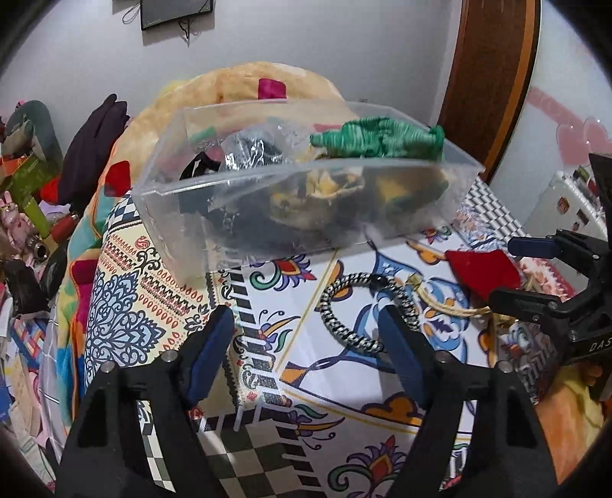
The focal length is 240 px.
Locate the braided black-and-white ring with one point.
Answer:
(359, 306)

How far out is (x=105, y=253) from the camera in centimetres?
15.1

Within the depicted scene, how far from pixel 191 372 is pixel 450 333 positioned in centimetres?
15.6

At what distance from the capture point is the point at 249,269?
15.8cm

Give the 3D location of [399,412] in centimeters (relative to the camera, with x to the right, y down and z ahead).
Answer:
(5.2, 9.2, 9.9)

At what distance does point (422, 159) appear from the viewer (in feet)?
0.449

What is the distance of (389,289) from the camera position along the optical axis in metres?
0.153

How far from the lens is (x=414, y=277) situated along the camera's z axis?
0.162m

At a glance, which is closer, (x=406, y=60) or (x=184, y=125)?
(x=184, y=125)

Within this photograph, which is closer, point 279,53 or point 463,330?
point 463,330

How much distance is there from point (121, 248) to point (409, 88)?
2.171 meters

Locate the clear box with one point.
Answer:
[306, 214]

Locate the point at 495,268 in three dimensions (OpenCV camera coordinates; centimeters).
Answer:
(17.0, 1.9, 16.0)

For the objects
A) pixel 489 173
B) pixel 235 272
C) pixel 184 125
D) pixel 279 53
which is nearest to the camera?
pixel 235 272

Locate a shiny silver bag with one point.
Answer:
[248, 149]

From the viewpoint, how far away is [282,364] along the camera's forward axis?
0.384 ft

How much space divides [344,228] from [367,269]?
35mm

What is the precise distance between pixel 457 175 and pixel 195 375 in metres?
0.204

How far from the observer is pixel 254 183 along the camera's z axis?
0.107 metres

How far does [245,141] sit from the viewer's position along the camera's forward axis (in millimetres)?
145
